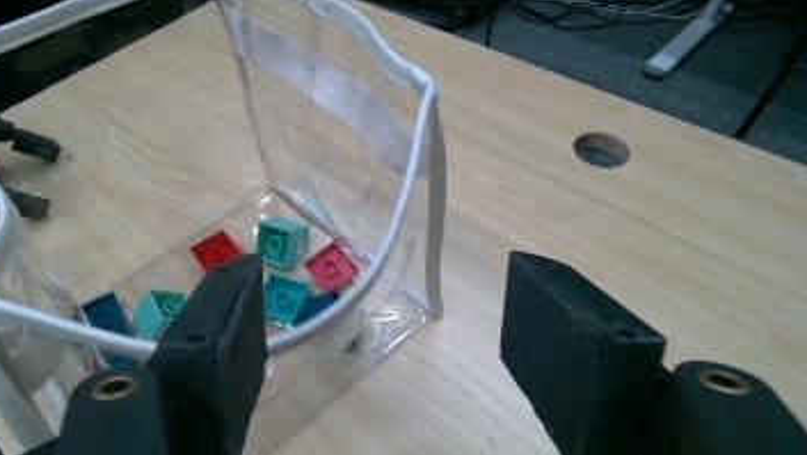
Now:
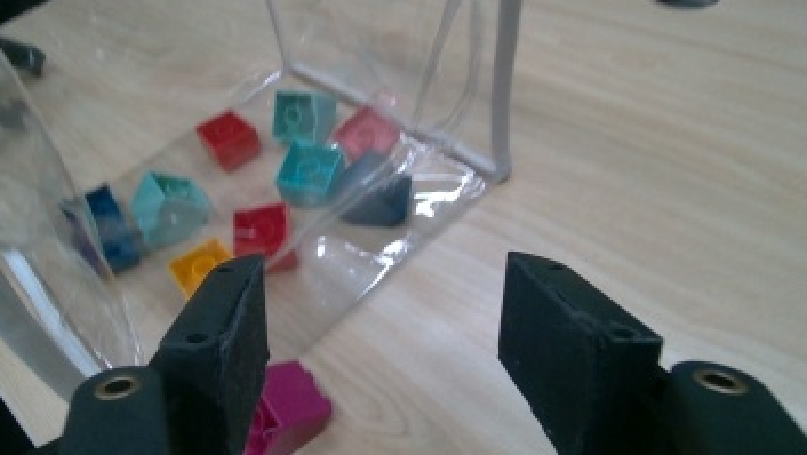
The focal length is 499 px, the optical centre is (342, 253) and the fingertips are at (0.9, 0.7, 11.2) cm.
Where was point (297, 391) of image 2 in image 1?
out of view
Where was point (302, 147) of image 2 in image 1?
[278, 278]
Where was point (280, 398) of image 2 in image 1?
out of view
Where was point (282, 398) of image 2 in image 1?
out of view
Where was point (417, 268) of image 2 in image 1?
[360, 390]
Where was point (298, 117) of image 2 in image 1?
[278, 245]
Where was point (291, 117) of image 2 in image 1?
[272, 244]
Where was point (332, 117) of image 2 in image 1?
[305, 244]
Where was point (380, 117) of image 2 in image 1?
[343, 251]
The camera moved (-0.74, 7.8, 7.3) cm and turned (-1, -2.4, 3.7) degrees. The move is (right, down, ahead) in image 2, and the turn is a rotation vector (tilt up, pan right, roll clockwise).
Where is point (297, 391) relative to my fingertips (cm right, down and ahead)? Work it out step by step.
Match in image 1: out of view, so can't triangulate
Depth ≈ 21.6 cm
Right of the camera = (x - centre x) · depth / focal length = (297 - 342) · 21.6 / 499 = -1.9 cm
Down from the camera = (y - centre y) · depth / focal length = (391 - 253) · 21.6 / 499 = 6.0 cm
From the fingertips = (right, down, depth) - fingertips = (-1.9, 6.0, 21.6) - (0.9, 0.7, 11.2) = (-2.8, 5.3, 10.4) cm
Between the fingers? no
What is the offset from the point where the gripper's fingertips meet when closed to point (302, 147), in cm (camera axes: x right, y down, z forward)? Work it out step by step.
Match in image 1: (278, 278)
Lens distortion: small
Corrected for the turn = (278, 278) rotated by (1, 2.4, -3.7) degrees = (301, 273)
Disparity in y = 273 - 147 = 126 px
Pixels from centre = 273 - 253 = 20 px
Depth = (focal length · move down - pixels from centre · move ahead) / disparity = (499 · 7.8 - 20 · 7.3) / 126 = (3892.2 - 146) / 126 = 3746.2 / 126 = 29.7 cm
Right of the camera = (x - centre x) · depth / focal length = (302 - 342) · 29.7 / 499 = -2.4 cm
Down from the camera = (y - centre y) · depth / focal length = (147 - 253) · 29.7 / 499 = -6.3 cm
From the fingertips = (right, down, depth) - fingertips = (-2.4, -6.3, 29.7) - (0.9, 0.7, 11.2) = (-3.3, -7.0, 18.5) cm
Between the fingers? no
